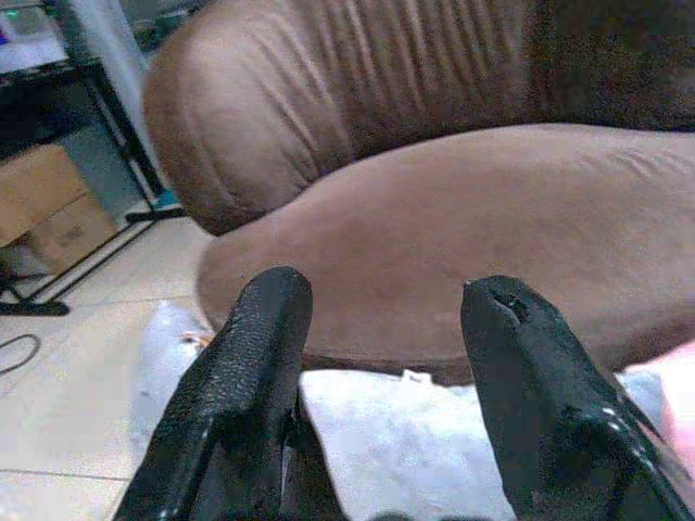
- distance from point (561,257) to point (496,208)?
A: 309 mm
B: 172 mm
C: 554 mm
D: 96 mm
- D
- what's the gap in depth from point (351,426) to point (552,229)
A: 85 mm
B: 61 mm
C: 119 mm
- B
- What distance is point (266,481) from the camera at?
A: 176 mm
B: 107 mm
C: 65 mm
D: 40 mm
- C
- Taking point (580,288) as the reference, how far behind it is point (496,208) in depth?
A: 93 mm
B: 159 mm
C: 273 mm
- A
